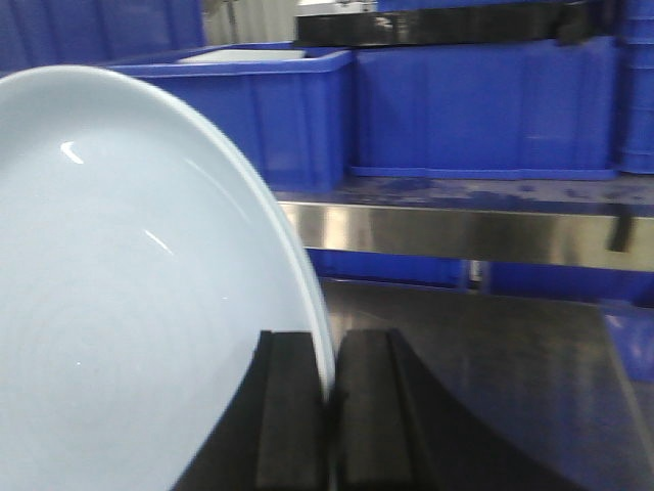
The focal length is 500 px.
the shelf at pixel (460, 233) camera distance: 55.4 centimeters
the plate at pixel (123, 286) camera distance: 15.2 centimeters
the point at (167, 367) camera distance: 15.0 centimeters
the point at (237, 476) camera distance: 7.3 centimeters
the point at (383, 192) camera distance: 62.1 centimeters
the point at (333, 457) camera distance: 8.3 centimeters
